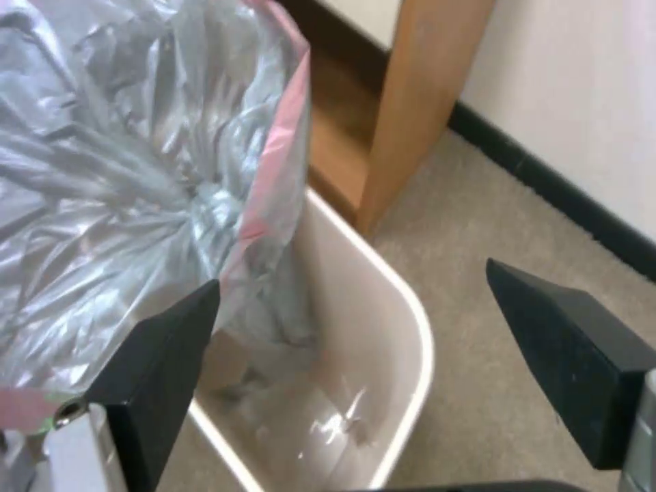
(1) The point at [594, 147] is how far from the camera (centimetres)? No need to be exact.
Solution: Around 58 centimeters.
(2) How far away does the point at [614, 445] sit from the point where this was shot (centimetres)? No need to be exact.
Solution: Around 8 centimeters.
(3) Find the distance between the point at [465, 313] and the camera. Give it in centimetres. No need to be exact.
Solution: Around 58 centimeters.
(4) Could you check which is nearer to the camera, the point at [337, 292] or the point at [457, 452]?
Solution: The point at [337, 292].
